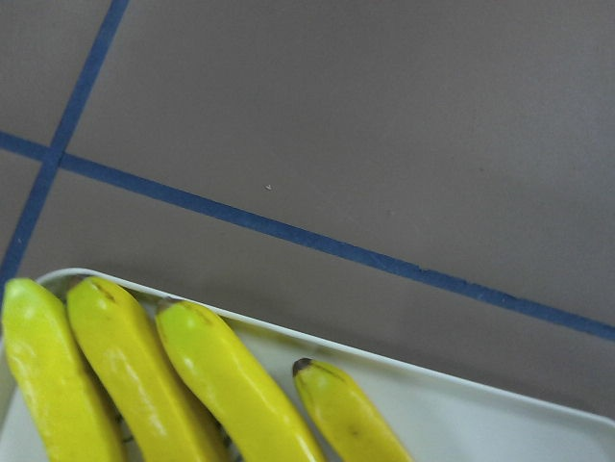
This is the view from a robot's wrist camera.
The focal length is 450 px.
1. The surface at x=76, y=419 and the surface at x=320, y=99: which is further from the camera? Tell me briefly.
The surface at x=320, y=99, I'd say.
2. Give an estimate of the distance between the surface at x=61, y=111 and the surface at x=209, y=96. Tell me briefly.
I'd say 3.6 in.
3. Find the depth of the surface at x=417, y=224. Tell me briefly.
That's 11.4 in.
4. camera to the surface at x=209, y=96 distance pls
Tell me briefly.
About 11.3 in from the camera.
